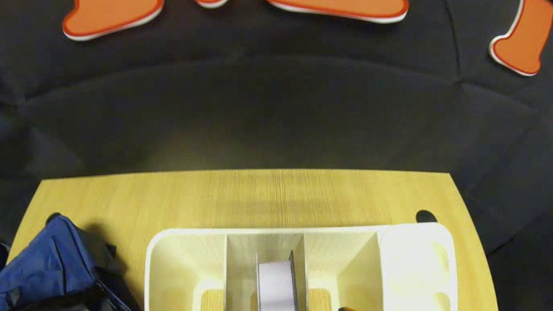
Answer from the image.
Operator: the surface at x=446, y=299 vs the surface at x=131, y=166, which is further away
Robot: the surface at x=131, y=166
Operator: Quick sanity check: the surface at x=403, y=117 more than 50 centimetres out from the camera? (Y/N)
Robot: N
Operator: 60 centimetres: is the surface at x=280, y=220 farther than that from the camera? (Y/N)
Robot: N
Operator: Taking depth into account, what's the distance between the surface at x=280, y=220 and the surface at x=446, y=299?
Robot: 32.1 centimetres
Operator: Can you estimate how far the surface at x=131, y=166 is from the surface at x=316, y=41?
Robot: 43.1 centimetres
Operator: Do you think the surface at x=316, y=41 or the surface at x=174, y=147 is closer to the camera?
Robot: the surface at x=316, y=41
Operator: Depth to the surface at x=54, y=131, please.
Robot: 31.8 centimetres
